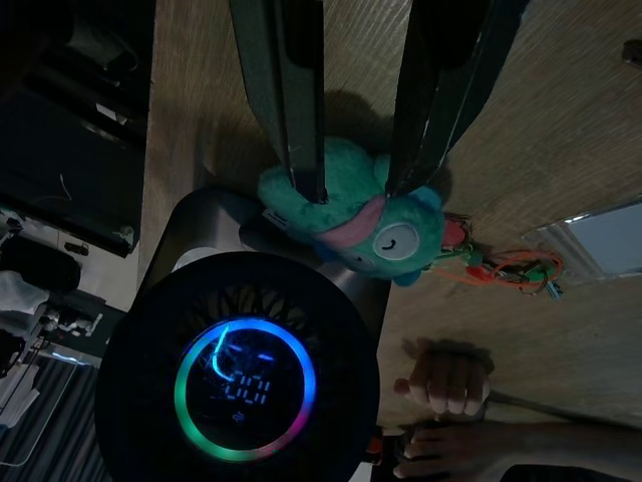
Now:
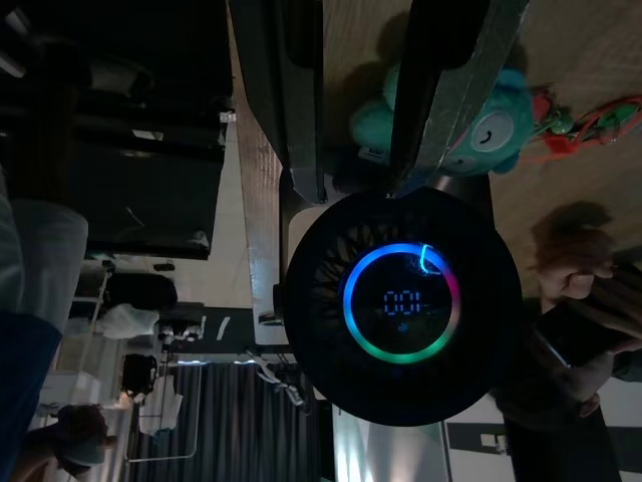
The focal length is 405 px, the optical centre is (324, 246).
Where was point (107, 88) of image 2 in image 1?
[85, 53]
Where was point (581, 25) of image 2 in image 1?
[505, 174]
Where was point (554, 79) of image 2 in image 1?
[472, 214]
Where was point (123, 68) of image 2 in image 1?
[110, 42]
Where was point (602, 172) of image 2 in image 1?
[501, 315]
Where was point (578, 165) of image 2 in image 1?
[481, 301]
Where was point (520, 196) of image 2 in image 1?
[423, 311]
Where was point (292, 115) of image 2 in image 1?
on the gripper
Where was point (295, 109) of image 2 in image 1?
on the gripper
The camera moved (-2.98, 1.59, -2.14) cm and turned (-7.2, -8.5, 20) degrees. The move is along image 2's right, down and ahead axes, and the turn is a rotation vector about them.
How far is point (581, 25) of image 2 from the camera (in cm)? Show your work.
Same point in image 1: (505, 174)
Lens distortion: small
With the camera's turn undone = (505, 174) rotated by (7.2, 8.5, -20) degrees = (541, 36)
Shift in x = 541 - 581 = -40 px
Pixels from centre = 541 - 324 = 217 px
Depth = (focal length × move right - pixels from centre × move ahead) / shift = (405 × (-2.98) - 217 × (-2.14)) / (-40) = (-1206.9 - (-464.38)) / (-40) = -742.52 / (-40) = 18.6 cm
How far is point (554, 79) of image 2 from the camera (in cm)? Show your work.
Same point in image 1: (472, 214)
Lens distortion: small
With the camera's turn undone = (472, 214) rotated by (7.2, 8.5, -20) degrees = (517, 94)
Shift in x = 517 - 554 = -37 px
Pixels from centre = 517 - 324 = 193 px
Depth = (focal length × move right - pixels from centre × move ahead) / shift = (405 × (-2.98) - 193 × (-2.14)) / (-37) = (-1206.9 - (-413.02)) / (-37) = -793.88 / (-37) = 21.5 cm
